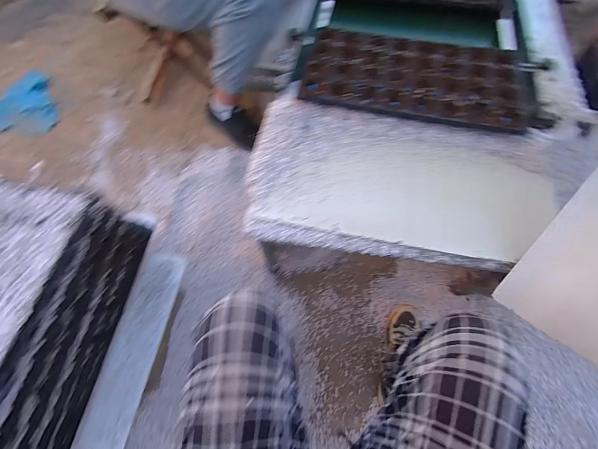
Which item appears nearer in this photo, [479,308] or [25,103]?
[479,308]

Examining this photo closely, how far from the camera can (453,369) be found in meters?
0.33

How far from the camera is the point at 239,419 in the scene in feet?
0.99

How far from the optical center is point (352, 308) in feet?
2.52

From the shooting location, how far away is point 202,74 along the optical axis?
107.9 cm

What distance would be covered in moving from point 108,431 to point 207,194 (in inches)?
24.65

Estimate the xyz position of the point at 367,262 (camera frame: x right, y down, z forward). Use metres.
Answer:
(0.211, 0.116, 0.824)

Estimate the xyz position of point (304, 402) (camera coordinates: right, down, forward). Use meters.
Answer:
(0.014, 0.440, 0.662)

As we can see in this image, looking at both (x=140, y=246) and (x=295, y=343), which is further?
(x=295, y=343)

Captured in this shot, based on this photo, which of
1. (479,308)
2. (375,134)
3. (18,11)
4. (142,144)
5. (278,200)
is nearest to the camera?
(278,200)

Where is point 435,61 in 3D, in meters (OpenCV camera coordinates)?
(0.304, -0.362, 0.598)

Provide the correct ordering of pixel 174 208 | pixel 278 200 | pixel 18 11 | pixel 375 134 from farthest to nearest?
pixel 18 11 → pixel 174 208 → pixel 375 134 → pixel 278 200

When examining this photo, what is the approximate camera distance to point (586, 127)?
1.773 ft

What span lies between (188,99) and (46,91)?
0.53 metres

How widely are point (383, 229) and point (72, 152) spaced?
1094 mm

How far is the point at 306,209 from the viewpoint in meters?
0.51

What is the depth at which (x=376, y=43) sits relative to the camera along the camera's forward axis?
24.70 inches

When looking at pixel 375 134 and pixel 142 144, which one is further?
pixel 142 144

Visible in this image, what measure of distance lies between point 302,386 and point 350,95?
2.302 ft

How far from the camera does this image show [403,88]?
57.3 cm

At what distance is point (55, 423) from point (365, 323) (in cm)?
66.6

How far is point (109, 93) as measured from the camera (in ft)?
3.46

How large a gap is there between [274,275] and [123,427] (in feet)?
1.49
